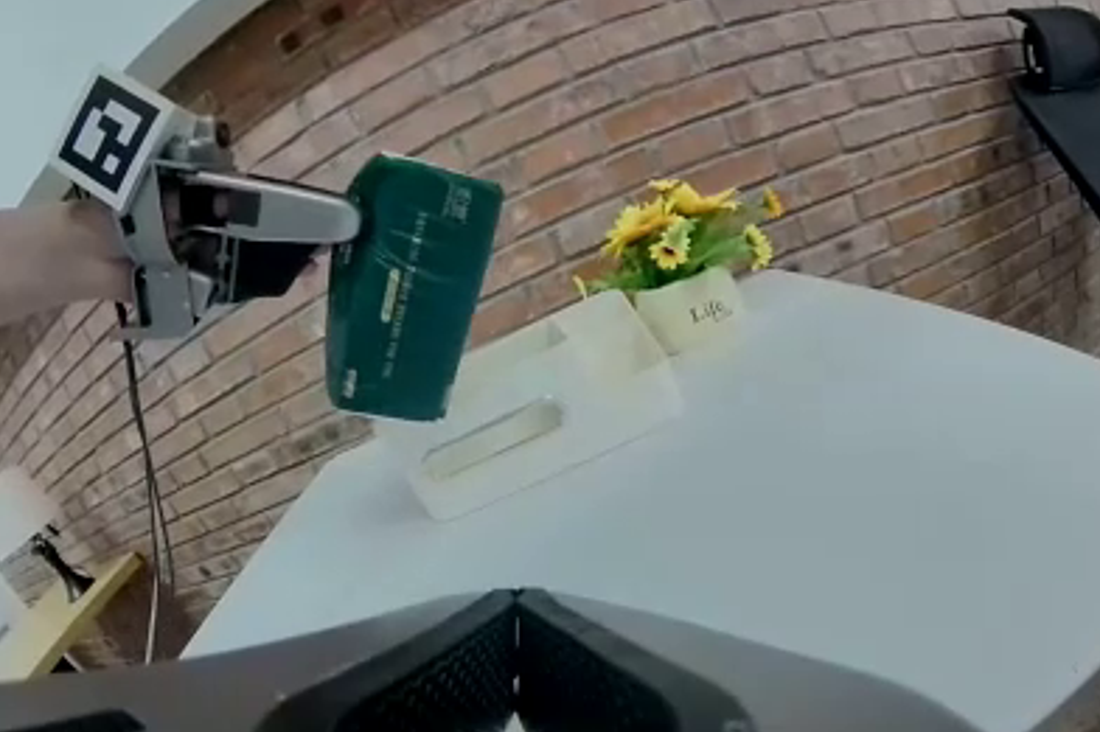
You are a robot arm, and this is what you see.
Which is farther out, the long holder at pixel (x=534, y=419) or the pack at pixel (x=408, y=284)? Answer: the long holder
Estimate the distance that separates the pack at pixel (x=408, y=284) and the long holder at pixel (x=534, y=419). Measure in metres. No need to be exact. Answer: 0.15 metres
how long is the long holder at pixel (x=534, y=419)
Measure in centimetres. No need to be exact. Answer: 24 centimetres
